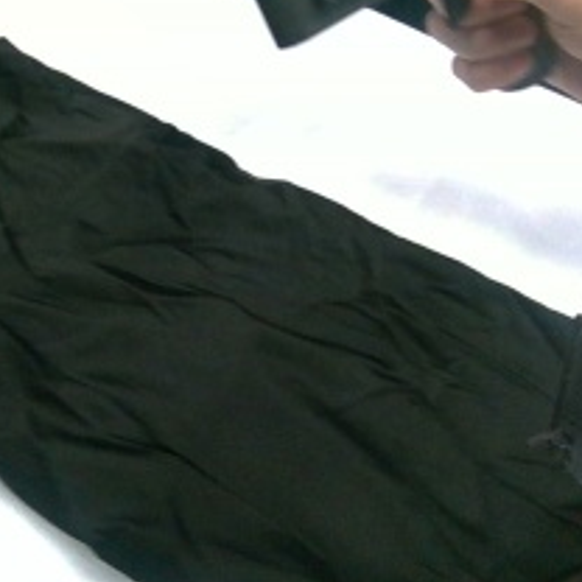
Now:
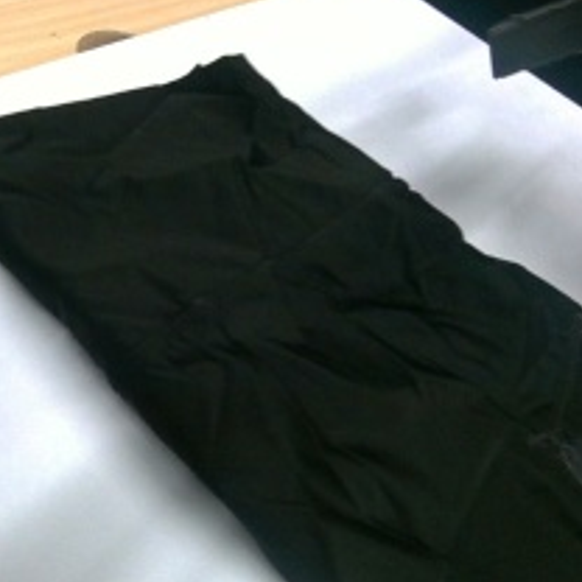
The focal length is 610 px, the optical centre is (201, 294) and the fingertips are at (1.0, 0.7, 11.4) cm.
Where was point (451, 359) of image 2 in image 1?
[210, 280]
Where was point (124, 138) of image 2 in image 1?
out of view
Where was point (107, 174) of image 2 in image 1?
out of view
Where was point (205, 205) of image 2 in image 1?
out of view
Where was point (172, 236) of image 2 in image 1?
out of view
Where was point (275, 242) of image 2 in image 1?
[30, 204]
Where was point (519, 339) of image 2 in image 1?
[281, 250]
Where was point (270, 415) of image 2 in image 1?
out of view
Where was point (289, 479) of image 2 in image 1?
[17, 413]
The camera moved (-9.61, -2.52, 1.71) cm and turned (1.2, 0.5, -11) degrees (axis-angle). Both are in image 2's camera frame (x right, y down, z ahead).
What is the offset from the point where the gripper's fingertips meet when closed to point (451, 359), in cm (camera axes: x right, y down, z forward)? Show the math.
Same point in image 1: (210, 280)
Lens distortion: small
With the camera's turn undone = (210, 280) rotated by (-1.2, -0.5, 11) degrees = (206, 294)
Shift in x = 206 - 451 = -245 px
Pixels from centre = 206 - 201 = 5 px
Depth = (focal length * move right - pixels from centre * move ahead) / shift = (610 * (-9.61) - 5 * 1.71) / (-245) = (-5862.1 - 8.55) / (-245) = -5870.65 / (-245) = 24.0 cm
Right of the camera = (x - centre x) * depth / focal length = (451 - 201) * 24.0 / 610 = 9.8 cm
Down from the camera = (y - centre y) * depth / focal length = (359 - 294) * 24.0 / 610 = 2.6 cm
From the fingertips = (right, down, depth) - fingertips = (9.8, 2.6, 24.0) - (1.0, 0.7, 11.4) = (8.8, 1.9, 12.6) cm
Would closing now pinch that exact spot? no
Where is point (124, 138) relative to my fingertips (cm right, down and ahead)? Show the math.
Same point in image 1: out of view, so can't triangulate
Estimated depth ~ 25.9 cm
Right of the camera = (x - centre x) * depth / focal length = (124 - 201) * 25.9 / 610 = -3.3 cm
Down from the camera = (y - centre y) * depth / focal length = (138 - 294) * 25.9 / 610 = -6.6 cm
From the fingertips = (right, down, depth) - fingertips = (-3.3, -6.6, 25.9) - (1.0, 0.7, 11.4) = (-4.3, -7.3, 14.5) cm
Would closing now pinch that exact spot? no
